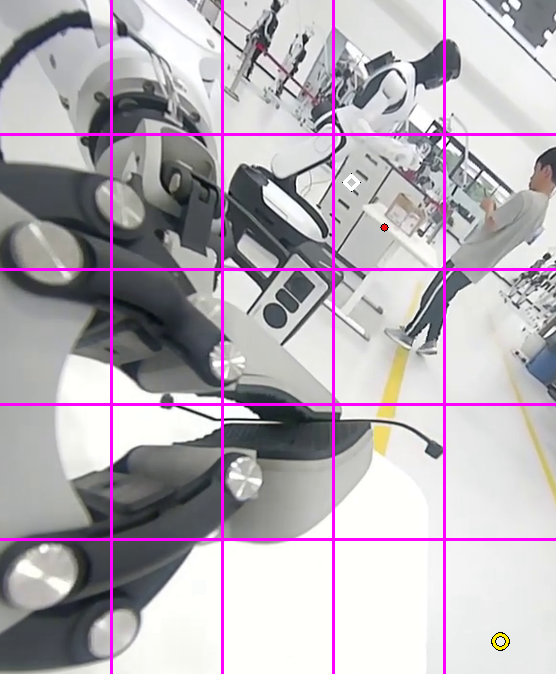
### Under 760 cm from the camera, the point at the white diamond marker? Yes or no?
yes

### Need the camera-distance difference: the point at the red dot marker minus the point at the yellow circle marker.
135 cm

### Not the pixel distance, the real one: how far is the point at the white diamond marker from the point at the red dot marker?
110 cm

